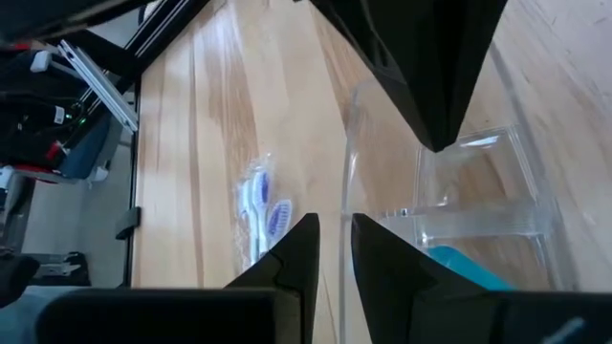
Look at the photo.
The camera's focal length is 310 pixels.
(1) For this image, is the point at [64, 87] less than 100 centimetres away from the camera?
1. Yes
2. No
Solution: 2.
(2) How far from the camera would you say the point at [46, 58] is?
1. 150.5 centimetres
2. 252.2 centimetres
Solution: 1.
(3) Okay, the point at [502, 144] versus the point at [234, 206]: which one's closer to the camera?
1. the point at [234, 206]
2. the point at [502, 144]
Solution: 2.
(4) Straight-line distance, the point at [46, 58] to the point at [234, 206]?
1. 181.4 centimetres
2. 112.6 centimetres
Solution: 1.
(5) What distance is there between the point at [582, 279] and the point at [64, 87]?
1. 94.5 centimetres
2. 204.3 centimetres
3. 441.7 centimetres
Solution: 2.
